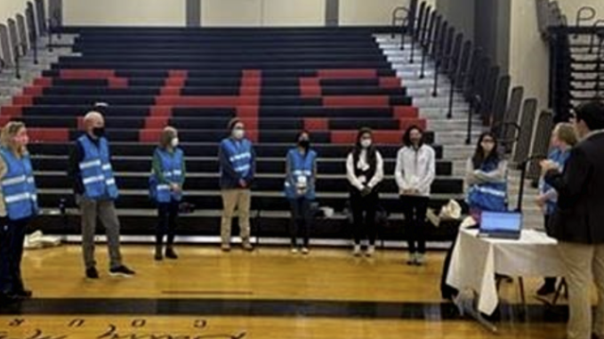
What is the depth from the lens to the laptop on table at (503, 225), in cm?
498.0
